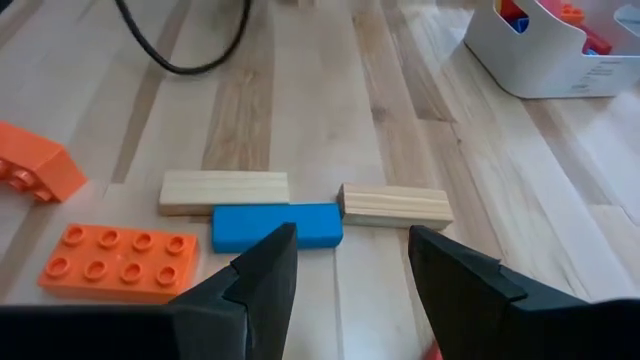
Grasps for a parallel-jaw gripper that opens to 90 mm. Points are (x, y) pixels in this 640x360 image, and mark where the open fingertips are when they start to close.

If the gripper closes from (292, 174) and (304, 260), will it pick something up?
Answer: Yes

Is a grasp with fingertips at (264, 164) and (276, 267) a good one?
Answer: Yes

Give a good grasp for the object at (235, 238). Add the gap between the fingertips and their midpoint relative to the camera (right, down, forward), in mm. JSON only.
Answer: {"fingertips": [[251, 169], [253, 269]], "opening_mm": 72, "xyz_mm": [-45, 20, 203]}

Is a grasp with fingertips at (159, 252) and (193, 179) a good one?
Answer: No

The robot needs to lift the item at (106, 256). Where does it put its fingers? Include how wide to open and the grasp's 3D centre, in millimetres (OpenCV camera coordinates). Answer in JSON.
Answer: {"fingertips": [[110, 326], [148, 223]], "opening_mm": 55, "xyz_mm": [-101, 46, 168]}

